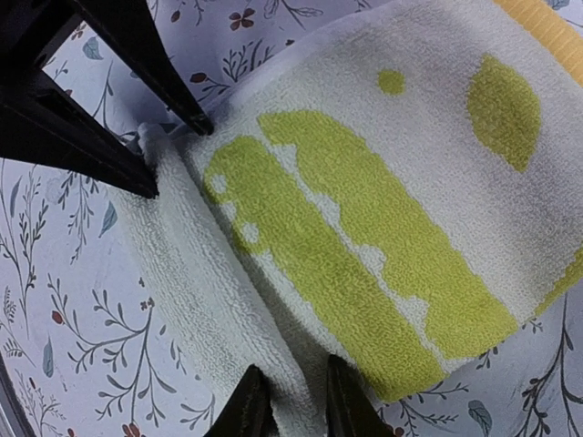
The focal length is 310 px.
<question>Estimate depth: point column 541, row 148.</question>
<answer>Roughly 3.5 in.</answer>
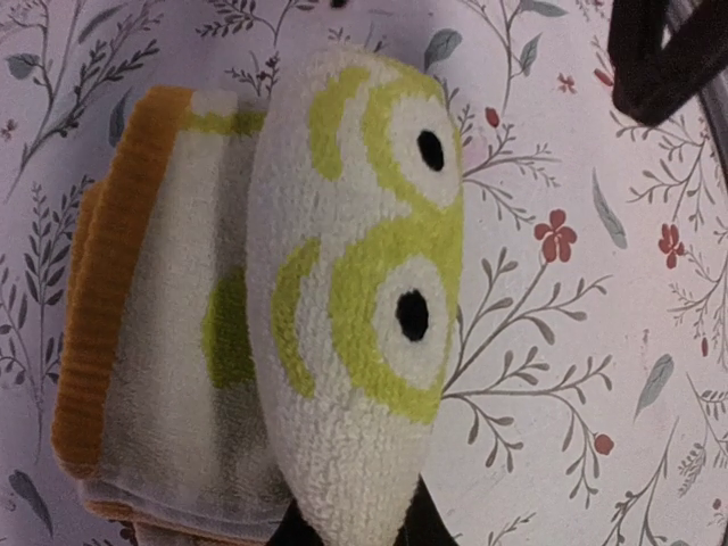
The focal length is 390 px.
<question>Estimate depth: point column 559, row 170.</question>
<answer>Roughly 5.0 in.</answer>
